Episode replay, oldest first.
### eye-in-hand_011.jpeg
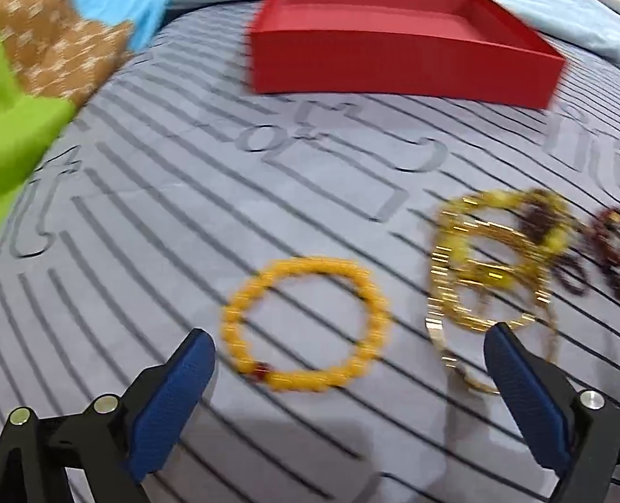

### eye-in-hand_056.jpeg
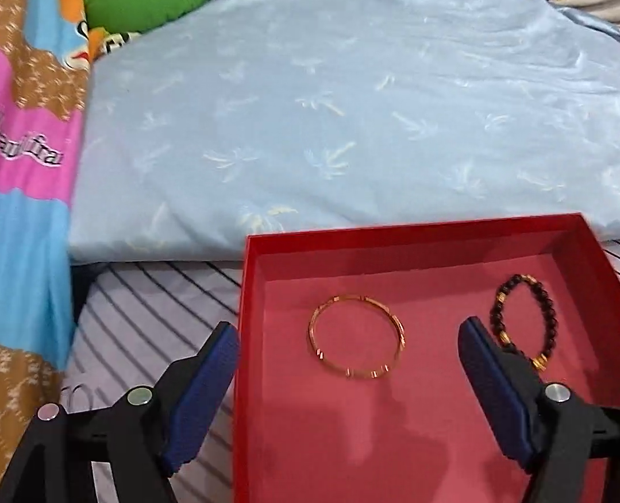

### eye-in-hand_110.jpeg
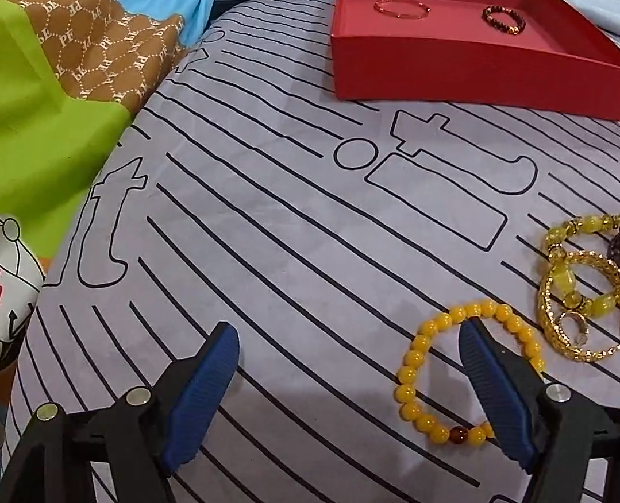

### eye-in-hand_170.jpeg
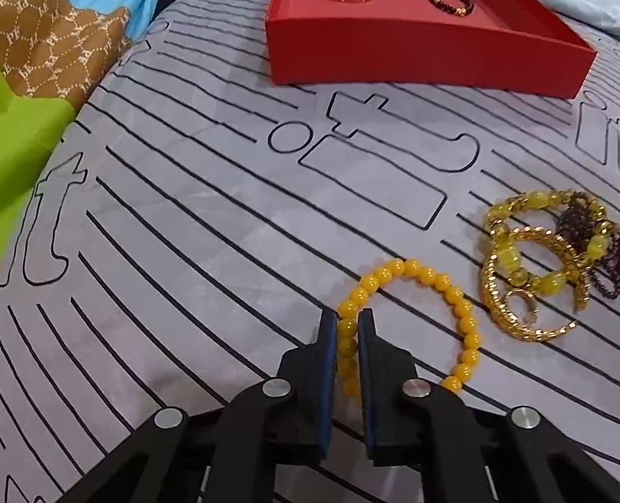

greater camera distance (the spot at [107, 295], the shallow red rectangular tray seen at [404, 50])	the shallow red rectangular tray seen at [404, 50]
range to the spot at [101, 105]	22.2 cm
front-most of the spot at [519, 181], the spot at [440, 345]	the spot at [440, 345]
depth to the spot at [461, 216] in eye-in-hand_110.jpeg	16.7 cm
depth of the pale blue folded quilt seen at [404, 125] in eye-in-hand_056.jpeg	29.5 cm
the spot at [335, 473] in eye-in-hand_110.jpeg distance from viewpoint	11.6 cm
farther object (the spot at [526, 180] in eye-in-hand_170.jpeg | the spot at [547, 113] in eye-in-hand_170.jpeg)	the spot at [547, 113] in eye-in-hand_170.jpeg
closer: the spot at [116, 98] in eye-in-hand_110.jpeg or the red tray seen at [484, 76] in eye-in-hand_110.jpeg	the red tray seen at [484, 76] in eye-in-hand_110.jpeg
